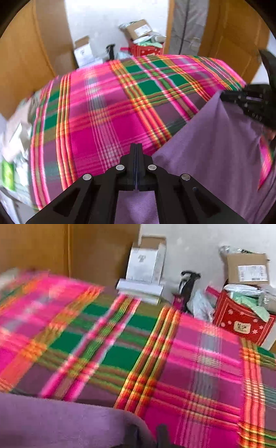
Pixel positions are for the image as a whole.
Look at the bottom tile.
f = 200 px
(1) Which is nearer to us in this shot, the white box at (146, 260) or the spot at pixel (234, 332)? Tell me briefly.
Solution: Looks like the spot at pixel (234, 332).
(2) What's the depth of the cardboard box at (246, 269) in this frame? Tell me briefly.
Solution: The cardboard box at (246, 269) sits about 76.9cm away.
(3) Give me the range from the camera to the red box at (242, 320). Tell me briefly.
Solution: I'd say 76.2cm.
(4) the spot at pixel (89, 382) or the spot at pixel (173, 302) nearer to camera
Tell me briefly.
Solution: the spot at pixel (89, 382)
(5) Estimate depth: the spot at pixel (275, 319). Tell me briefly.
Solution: 73.4cm, roughly.
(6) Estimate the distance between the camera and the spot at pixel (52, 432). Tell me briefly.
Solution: Close to 13.4cm.
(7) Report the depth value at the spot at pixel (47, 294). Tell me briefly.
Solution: Around 33.9cm.
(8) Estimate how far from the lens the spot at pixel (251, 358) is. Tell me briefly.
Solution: Approximately 25.0cm.
